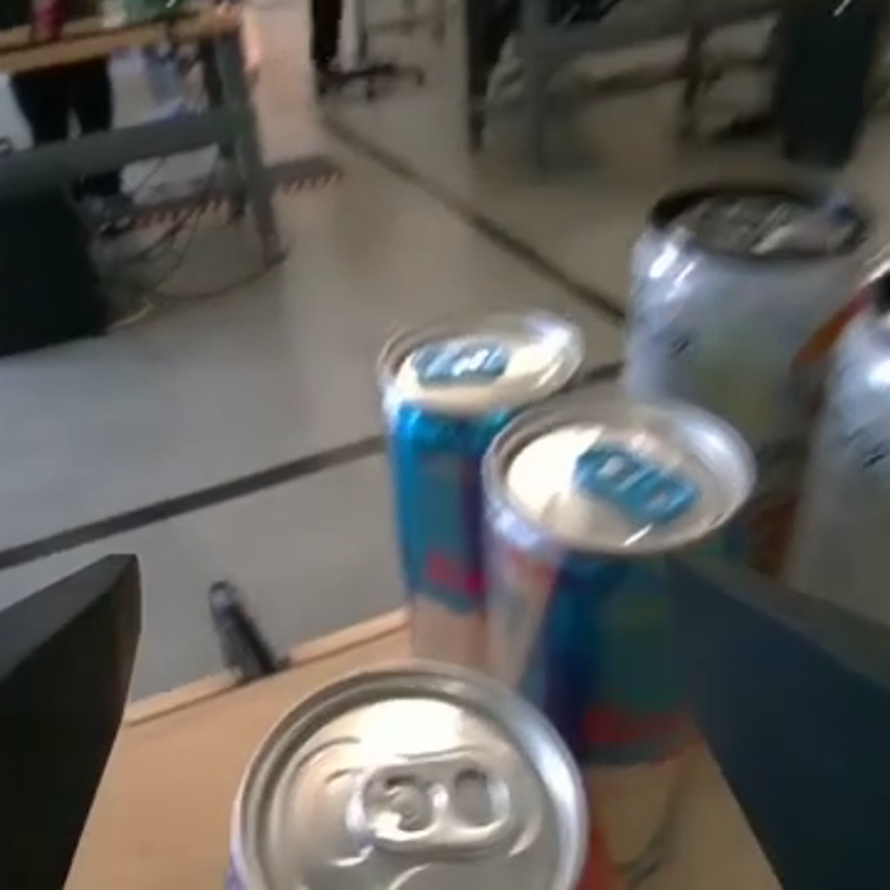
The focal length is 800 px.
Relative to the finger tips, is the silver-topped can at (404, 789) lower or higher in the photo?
lower
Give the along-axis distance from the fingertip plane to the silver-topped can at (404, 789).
1cm
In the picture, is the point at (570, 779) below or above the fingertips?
below
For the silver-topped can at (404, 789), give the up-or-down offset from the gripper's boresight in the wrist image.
down 4cm
